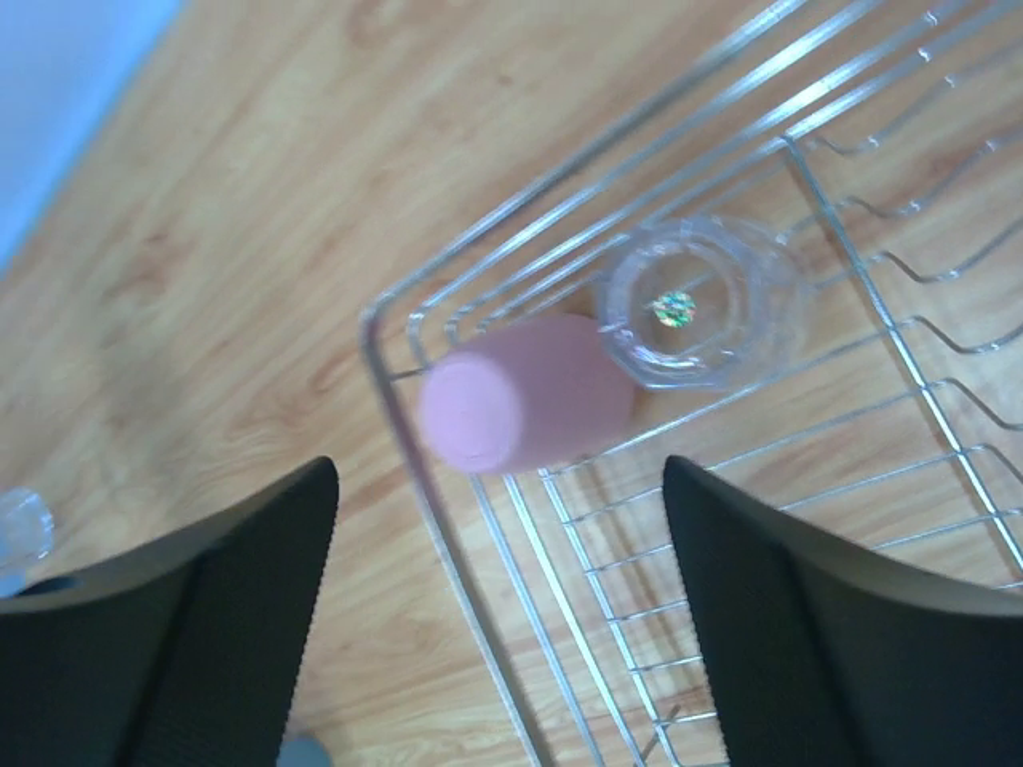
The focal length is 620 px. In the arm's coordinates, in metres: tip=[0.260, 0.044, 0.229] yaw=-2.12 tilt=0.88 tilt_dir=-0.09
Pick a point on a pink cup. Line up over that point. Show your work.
Pink cup: pixel (512, 400)
Going straight down, the gripper lands at: (696, 381)
Offset right in the image ≈ -0.044 m
Offset up in the image ≈ 0.003 m
Image right, in the arm's axes = (cos(yaw), sin(yaw)) = (cos(-2.12), sin(-2.12)) = (-0.522, -0.853)
Image up, in the arm's axes = (-sin(yaw), cos(yaw)) = (0.853, -0.522)
Move = offset right * image right + offset up * image up = -0.044 * (-0.522, -0.853) + 0.003 * (0.853, -0.522) = (0.026, 0.036) m
Goal = tip + move = (0.260, 0.044) + (0.026, 0.036) = (0.286, 0.080) m
Length of the move = sqrt(0.026^2 + 0.036^2) = 0.044 m
Lined up to begin with (within 0.02 m)? 0.044 >= 0.02, so no
